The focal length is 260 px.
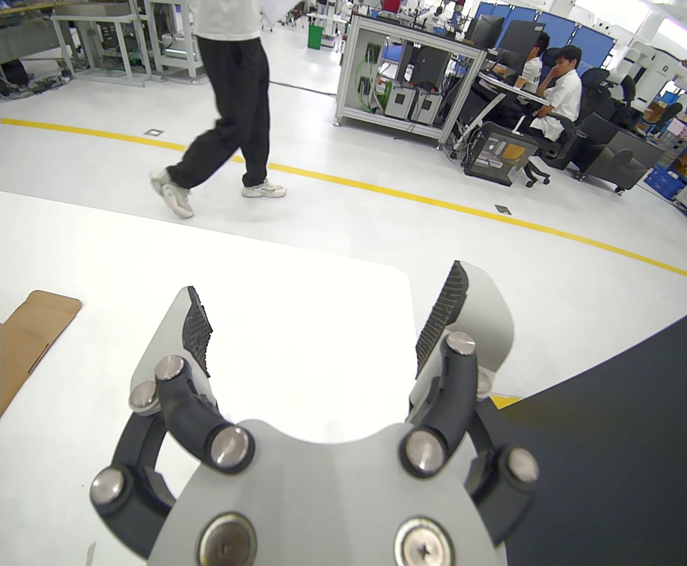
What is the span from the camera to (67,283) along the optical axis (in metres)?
0.339

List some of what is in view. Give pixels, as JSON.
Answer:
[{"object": "carton", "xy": [33, 332]}]

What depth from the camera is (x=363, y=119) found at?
7.985 ft

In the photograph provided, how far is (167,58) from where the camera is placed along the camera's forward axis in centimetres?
258.5

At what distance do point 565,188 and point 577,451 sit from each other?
3245 mm

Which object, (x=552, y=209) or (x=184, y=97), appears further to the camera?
(x=184, y=97)

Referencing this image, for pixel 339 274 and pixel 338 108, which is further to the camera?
pixel 338 108

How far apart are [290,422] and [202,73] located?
397.8 centimetres

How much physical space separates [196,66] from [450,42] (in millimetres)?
2585

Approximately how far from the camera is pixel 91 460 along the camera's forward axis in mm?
222

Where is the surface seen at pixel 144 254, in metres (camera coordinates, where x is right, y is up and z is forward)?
(-0.298, 0.029, 0.395)

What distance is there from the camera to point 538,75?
6.663 ft

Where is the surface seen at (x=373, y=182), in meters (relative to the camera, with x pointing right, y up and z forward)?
(0.285, 0.677, 1.924)

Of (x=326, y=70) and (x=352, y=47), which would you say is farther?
(x=326, y=70)

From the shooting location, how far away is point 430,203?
1874mm

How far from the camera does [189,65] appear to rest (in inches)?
103.08

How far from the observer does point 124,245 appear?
1.308ft

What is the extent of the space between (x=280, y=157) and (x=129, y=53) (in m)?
2.369
